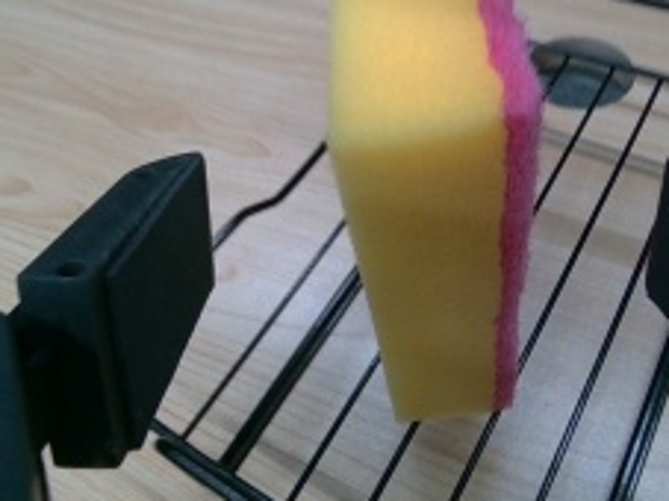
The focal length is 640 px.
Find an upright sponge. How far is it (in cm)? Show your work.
Pixel: (425, 142)
Opposite edges: (331, 147), (537, 147)
Size in the image = 537 - 331 = 206 px
True size ≈ 2.9 cm
Distance = focal length · true size / size in the image = 640 · 2.9 / 206 = 9.0 cm
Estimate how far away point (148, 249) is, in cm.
7.9
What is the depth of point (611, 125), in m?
0.27
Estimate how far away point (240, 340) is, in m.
0.23
